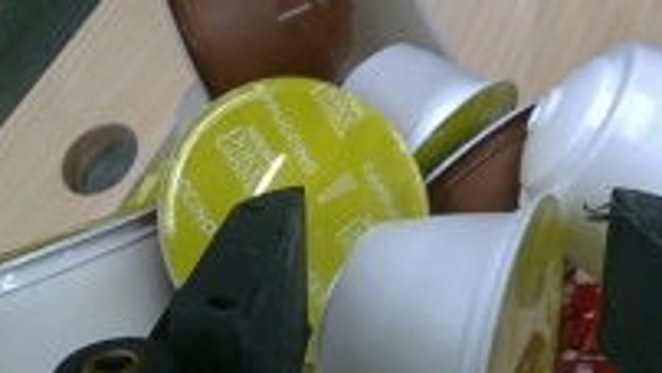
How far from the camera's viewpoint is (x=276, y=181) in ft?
0.439

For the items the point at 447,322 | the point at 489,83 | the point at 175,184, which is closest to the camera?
the point at 447,322

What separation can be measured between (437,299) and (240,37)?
8.1 cm

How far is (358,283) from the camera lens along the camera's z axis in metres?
0.094

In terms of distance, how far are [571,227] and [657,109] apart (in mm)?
25

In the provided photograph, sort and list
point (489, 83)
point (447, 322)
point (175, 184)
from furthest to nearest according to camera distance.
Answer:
point (489, 83), point (175, 184), point (447, 322)

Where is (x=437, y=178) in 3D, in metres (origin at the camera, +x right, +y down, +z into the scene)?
(0.023, -0.002, 0.151)

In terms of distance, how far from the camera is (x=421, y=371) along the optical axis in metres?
0.085

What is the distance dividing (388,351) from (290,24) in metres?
0.084

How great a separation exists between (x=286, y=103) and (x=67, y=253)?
4.7 centimetres

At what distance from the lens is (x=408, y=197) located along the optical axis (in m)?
0.145

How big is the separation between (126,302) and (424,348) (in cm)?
6.9

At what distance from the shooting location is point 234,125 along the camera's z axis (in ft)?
0.434

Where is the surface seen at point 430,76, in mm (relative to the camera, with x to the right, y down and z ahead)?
(23, -25, 164)

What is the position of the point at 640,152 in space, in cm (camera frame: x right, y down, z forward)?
(5.3, -0.6, 11.7)

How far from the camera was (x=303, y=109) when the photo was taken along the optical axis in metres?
0.138

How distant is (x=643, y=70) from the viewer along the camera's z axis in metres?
0.120

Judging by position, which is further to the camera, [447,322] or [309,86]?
[309,86]

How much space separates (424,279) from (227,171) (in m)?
0.054

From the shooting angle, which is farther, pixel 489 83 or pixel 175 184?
pixel 489 83

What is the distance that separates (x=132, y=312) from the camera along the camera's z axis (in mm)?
135

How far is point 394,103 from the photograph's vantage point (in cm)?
16.1
